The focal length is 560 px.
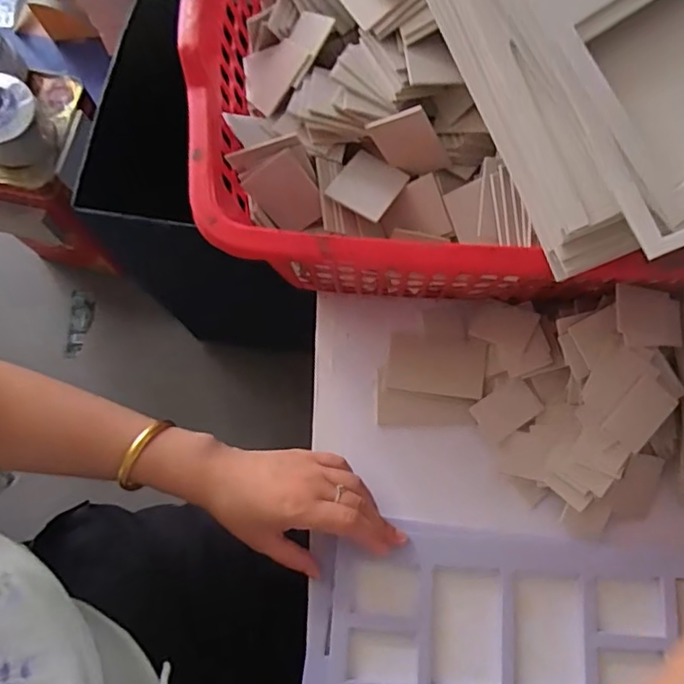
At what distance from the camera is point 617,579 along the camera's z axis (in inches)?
16.51

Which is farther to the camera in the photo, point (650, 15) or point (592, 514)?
point (592, 514)

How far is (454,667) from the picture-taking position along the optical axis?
40.9 centimetres

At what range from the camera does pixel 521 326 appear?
48.1cm

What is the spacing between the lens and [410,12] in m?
0.399

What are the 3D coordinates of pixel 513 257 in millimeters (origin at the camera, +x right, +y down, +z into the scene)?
(110, -53, 357)

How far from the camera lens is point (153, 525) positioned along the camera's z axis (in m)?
0.540

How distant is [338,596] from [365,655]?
5.0cm

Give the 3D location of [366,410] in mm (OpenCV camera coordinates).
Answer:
(23, 62, 498)

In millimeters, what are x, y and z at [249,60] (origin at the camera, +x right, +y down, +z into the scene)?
(-71, -219, 472)

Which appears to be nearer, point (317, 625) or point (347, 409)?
point (317, 625)

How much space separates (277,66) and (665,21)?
0.273 m

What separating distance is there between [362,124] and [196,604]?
424 millimetres

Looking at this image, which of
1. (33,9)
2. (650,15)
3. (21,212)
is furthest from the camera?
(33,9)

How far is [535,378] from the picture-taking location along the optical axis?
0.468 m

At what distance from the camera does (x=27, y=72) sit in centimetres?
110.1

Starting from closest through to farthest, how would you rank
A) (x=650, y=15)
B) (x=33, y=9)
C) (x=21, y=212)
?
1. (x=650, y=15)
2. (x=21, y=212)
3. (x=33, y=9)

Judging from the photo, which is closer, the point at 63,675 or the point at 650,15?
the point at 63,675

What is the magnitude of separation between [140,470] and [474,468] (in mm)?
271

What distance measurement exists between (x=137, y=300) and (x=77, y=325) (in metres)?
0.140

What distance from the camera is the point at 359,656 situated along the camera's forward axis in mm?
418

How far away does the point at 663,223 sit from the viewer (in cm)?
29.0

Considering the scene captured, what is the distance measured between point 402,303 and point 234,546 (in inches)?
10.89
